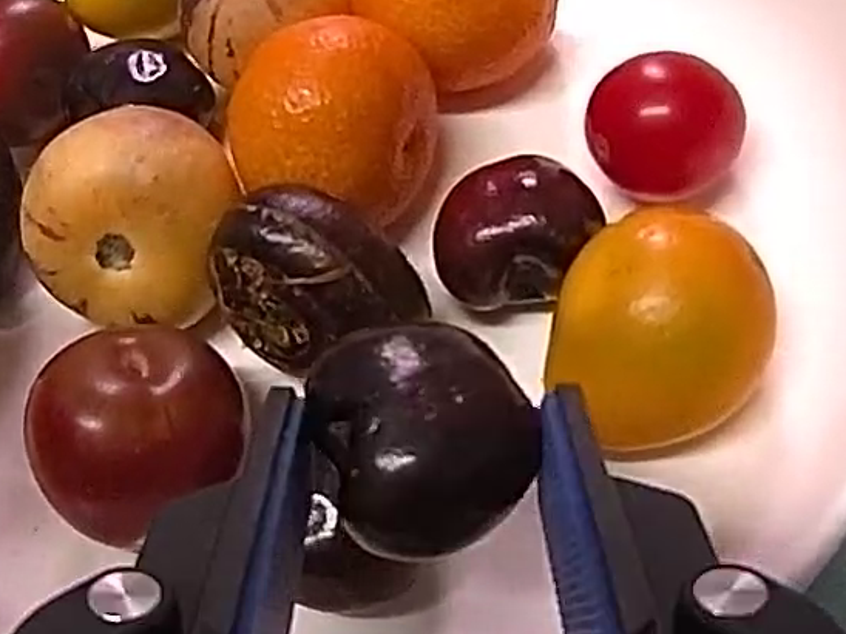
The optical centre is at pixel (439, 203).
<question>Find the dark purple plum in the camera frame (x right, y down, z forward) and report its coordinates in cm.</question>
<answer>0.0, 3.1, 11.1</answer>
